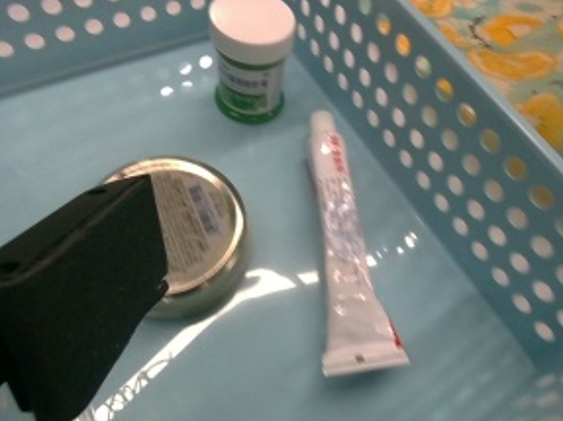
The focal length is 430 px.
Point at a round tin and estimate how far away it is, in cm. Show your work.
Pixel: (197, 196)
Edges: (164, 159), (212, 309)
Apparent size = √((212 − 164)² + (309 − 159)²) = 157 px
True size ≈ 7.1 cm
Distance = focal length × true size / apparent size = 430 × 7.1 / 157 = 19.4 cm
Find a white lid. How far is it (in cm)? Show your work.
Pixel: (254, 20)
Edges: (210, 30), (293, 30)
Apparent size = 293 − 210 = 83 px
True size ≈ 3.8 cm
Distance = focal length × true size / apparent size = 430 × 3.8 / 83 = 19.7 cm
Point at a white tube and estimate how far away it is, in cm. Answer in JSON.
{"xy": [363, 347], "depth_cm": 17.6}
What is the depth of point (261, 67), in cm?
20.7
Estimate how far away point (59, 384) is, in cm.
6.0
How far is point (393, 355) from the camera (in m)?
0.17
